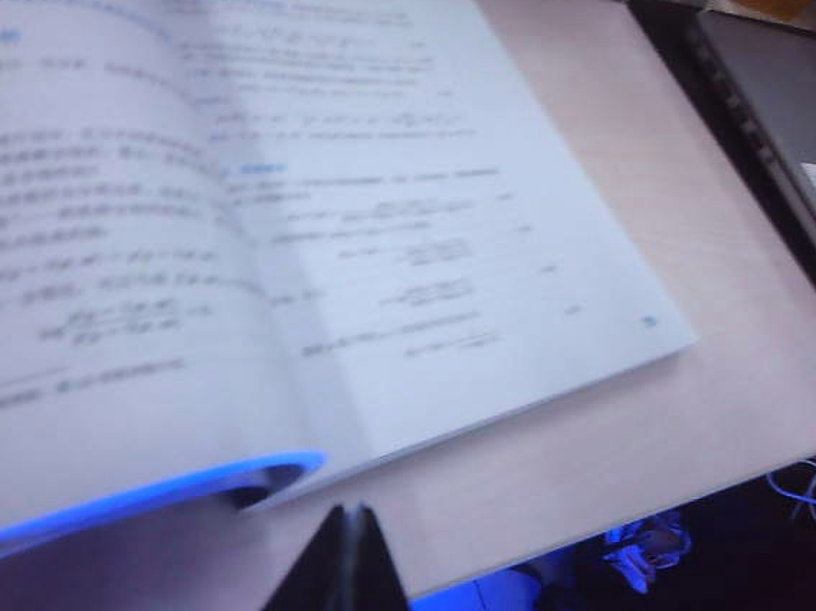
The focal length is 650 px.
The lateral offset of the grey laptop at <790, 121> from the gripper fingertips is 23.5 centimeters to the right.
The axial distance from the jaws to the grey laptop at <790, 121> is 33.1 centimeters.
